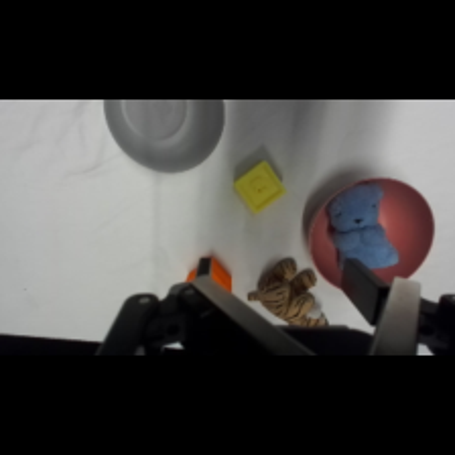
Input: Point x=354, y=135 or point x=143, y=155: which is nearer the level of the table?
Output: point x=354, y=135
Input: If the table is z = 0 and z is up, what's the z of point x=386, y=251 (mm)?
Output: 59 mm
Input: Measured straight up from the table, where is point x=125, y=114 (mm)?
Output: 61 mm
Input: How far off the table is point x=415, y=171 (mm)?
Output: 0 mm
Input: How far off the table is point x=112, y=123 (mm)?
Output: 45 mm
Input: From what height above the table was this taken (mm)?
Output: 406 mm
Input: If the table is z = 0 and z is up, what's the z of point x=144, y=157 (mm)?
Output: 38 mm
